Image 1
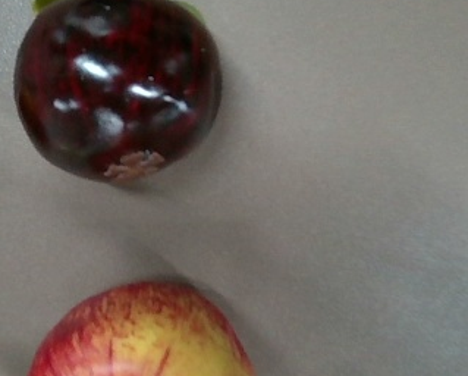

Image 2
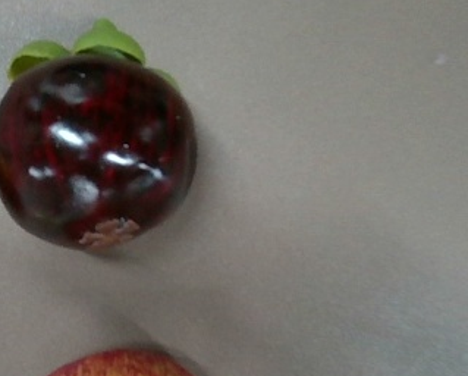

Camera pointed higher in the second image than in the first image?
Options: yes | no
yes
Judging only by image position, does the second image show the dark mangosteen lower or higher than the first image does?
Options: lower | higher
lower
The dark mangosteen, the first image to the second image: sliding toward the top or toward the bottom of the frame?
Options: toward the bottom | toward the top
toward the bottom
